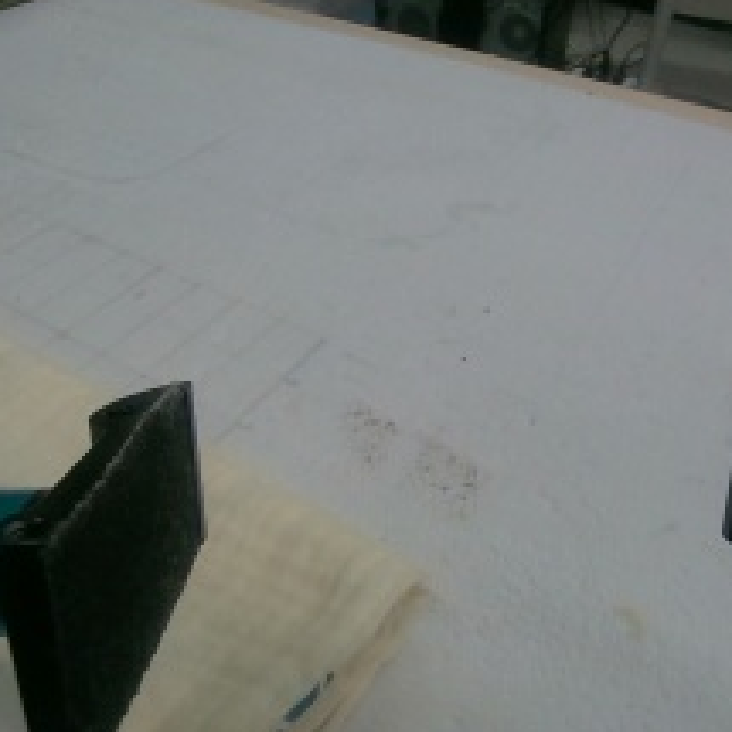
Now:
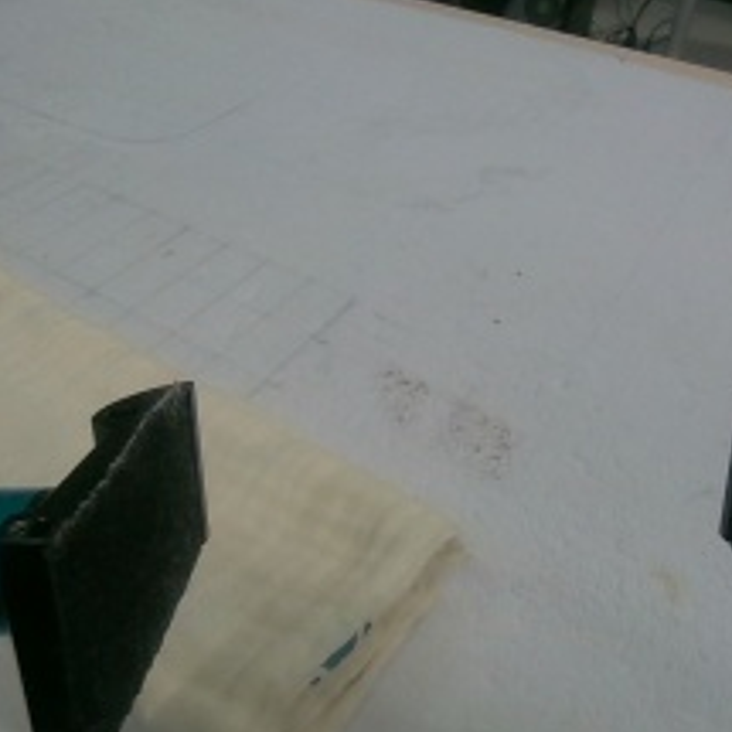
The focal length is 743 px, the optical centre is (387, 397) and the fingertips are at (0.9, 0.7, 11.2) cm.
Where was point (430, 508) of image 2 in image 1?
[395, 552]
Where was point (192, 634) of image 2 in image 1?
[157, 687]
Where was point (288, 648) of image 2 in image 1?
[251, 700]
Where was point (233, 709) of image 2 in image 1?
out of view
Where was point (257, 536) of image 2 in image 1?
[222, 584]
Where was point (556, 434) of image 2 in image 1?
[522, 471]
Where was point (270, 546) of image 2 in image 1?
[236, 594]
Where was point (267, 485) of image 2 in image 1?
[233, 530]
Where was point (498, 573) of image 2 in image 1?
[464, 615]
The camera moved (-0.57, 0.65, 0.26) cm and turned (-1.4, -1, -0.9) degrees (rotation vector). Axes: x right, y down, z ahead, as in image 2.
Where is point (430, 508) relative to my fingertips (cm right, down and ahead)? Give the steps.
In image 1: (395, 552)
Lens distortion: small
Without the rotation = (395, 552) rotated by (1.4, 1, 0.9) degrees = (406, 533)
Disparity in y = 533 - 508 = 25 px
Pixels from centre = 533 - 397 = 136 px
Depth = (focal length * move down - pixels from centre * move ahead) / disparity = (743 * 0.65 - 136 * 0.26) / 25 = (482.95 - 35.36) / 25 = 447.59 / 25 = 17.9 cm
Right of the camera = (x - centre x) * depth / focal length = (430 - 387) * 17.9 / 743 = 1.0 cm
Down from the camera = (y - centre y) * depth / focal length = (508 - 397) * 17.9 / 743 = 2.7 cm
From the fingertips = (right, down, depth) - fingertips = (1.0, 2.7, 17.9) - (0.9, 0.7, 11.2) = (0.1, 2.0, 6.7) cm
Between the fingers? no
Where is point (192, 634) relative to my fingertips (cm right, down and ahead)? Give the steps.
In image 1: (157, 687)
Lens distortion: small
Without the rotation = (157, 687) rotated by (1.4, 1, 0.9) degrees = (169, 661)
Disparity in y = 661 - 634 = 27 px
Pixels from centre = 661 - 397 = 264 px
Depth = (focal length * move down - pixels from centre * move ahead) / disparity = (743 * 0.65 - 264 * 0.26) / 27 = (482.95 - 68.64) / 27 = 414.31 / 27 = 15.3 cm
Right of the camera = (x - centre x) * depth / focal length = (192 - 387) * 15.3 / 743 = -4.0 cm
Down from the camera = (y - centre y) * depth / focal length = (634 - 397) * 15.3 / 743 = 4.9 cm
From the fingertips = (right, down, depth) - fingertips = (-4.0, 4.9, 15.3) - (0.9, 0.7, 11.2) = (-4.9, 4.2, 4.1) cm
Between the fingers? no
